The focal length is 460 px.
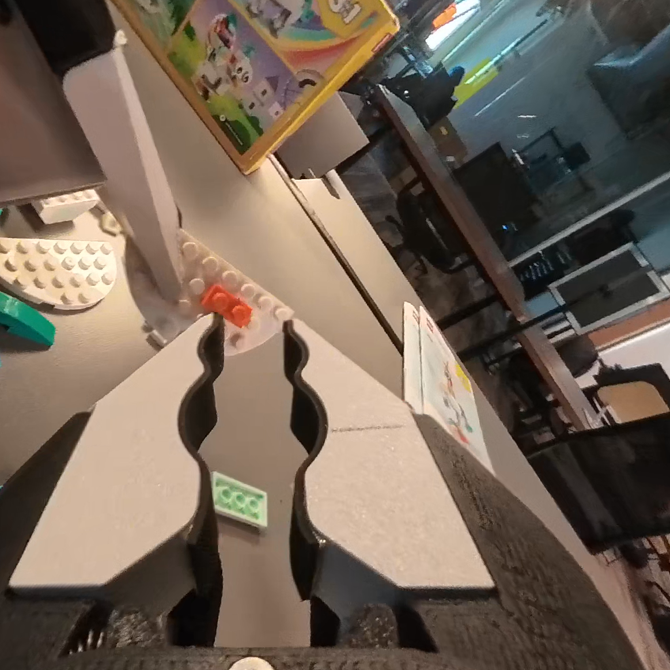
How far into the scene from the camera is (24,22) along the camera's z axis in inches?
3.45

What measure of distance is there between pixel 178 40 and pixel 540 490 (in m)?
0.64

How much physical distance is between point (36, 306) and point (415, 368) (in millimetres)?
362

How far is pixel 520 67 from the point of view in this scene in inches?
218.32

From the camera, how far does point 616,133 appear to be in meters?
5.57

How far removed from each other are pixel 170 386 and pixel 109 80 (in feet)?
0.22

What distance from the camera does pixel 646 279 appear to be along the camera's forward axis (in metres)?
1.92

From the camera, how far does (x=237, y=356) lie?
0.26 m

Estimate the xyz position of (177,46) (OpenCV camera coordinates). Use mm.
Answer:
(-120, -209, 340)

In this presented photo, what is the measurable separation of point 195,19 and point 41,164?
29.7 cm

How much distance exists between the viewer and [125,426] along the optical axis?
8.5 cm

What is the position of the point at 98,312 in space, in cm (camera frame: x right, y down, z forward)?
(-10.4, -0.9, 18.8)

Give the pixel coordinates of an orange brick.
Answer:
(227,304)

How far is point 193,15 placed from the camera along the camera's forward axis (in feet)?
1.09

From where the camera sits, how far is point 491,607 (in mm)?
64
